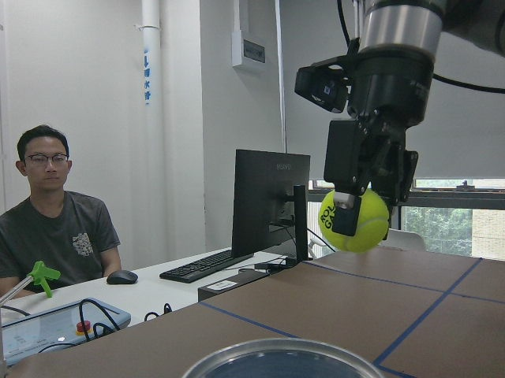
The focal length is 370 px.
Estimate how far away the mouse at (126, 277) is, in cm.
123.3
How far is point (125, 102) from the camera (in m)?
2.640
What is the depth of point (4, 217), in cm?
139.5
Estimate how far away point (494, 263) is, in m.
1.050
